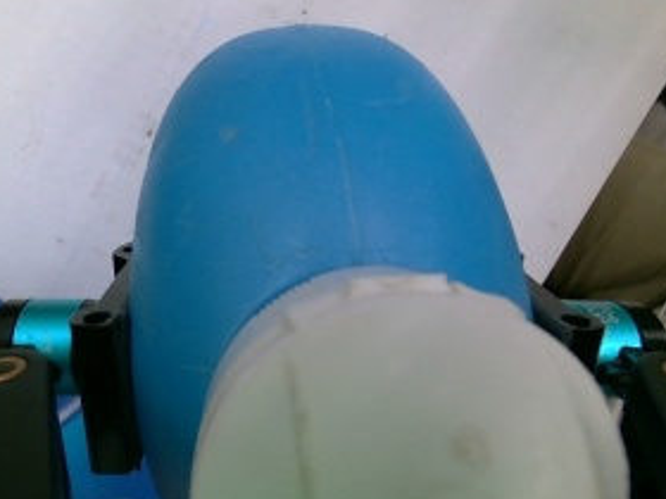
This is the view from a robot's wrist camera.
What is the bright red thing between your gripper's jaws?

The thing between my jaws isn't red; it is blue with a whitish part on it.

Find the depth of point (241, 224). I need it in millimeters.

84

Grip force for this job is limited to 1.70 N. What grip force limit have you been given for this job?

1.70 N

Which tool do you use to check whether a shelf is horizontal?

A spirit level

Which is the more faraway one, point (136, 53) or the white cap at pixel (410, 424)?

point (136, 53)

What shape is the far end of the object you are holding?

It is rounded, like a smooth dome.

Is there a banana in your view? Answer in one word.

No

